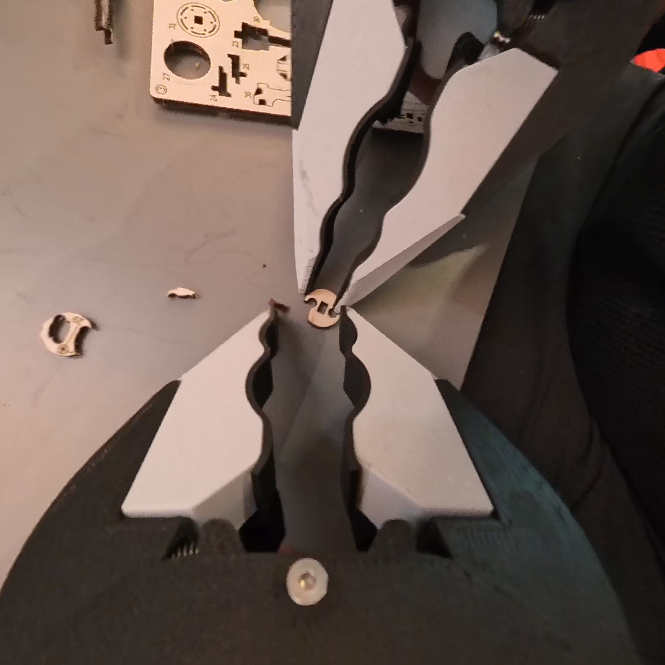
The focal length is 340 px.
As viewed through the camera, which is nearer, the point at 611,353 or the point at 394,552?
the point at 394,552

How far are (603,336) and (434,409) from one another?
14.5 cm

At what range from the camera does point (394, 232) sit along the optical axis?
0.414 feet

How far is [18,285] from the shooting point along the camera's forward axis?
131 millimetres

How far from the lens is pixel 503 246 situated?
0.196 metres

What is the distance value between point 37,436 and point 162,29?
193mm

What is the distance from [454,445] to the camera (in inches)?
2.98

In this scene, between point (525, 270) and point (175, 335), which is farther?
point (525, 270)

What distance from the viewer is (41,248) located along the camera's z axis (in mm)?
136

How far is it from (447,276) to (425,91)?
0.268 feet

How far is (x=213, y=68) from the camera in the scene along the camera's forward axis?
16.6 cm

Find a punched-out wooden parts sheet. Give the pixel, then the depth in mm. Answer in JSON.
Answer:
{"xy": [221, 32], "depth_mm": 171}

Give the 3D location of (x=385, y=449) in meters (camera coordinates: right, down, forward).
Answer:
(0.011, 0.026, 0.074)

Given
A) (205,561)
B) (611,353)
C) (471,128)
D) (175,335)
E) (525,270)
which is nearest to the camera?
(205,561)

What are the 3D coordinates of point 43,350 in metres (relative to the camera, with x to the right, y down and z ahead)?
(-0.117, 0.007, 0.128)

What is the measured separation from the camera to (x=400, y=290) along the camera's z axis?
0.575ft

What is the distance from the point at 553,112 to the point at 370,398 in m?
0.095

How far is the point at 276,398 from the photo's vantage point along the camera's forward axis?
0.148 meters
